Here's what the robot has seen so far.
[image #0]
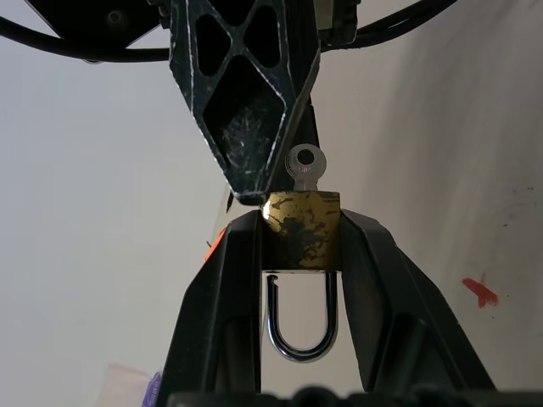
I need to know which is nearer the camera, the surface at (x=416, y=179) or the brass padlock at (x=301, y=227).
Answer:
the brass padlock at (x=301, y=227)
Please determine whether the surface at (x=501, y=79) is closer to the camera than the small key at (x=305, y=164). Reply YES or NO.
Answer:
NO
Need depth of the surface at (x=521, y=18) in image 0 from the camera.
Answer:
14.9 cm
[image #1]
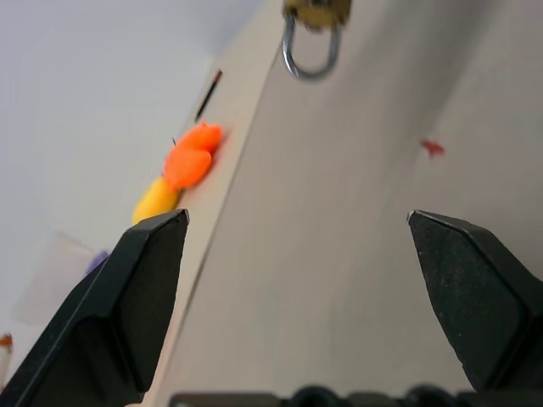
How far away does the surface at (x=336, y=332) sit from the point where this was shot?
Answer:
14.4 cm
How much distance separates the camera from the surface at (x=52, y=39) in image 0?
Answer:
11.4 cm
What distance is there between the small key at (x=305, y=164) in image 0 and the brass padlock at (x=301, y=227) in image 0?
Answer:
2.0 cm
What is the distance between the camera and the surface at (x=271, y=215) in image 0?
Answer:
8.8 cm
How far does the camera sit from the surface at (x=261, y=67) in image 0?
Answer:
6.4 cm
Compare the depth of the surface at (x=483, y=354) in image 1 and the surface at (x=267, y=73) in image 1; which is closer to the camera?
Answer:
the surface at (x=483, y=354) in image 1
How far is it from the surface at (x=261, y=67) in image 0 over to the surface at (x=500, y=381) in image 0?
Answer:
11.9 cm
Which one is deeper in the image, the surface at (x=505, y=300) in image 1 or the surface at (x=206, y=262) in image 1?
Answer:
the surface at (x=206, y=262) in image 1
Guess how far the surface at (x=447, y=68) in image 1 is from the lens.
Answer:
16.8 cm
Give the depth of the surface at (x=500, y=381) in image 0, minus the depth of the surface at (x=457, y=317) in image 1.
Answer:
2.8 cm
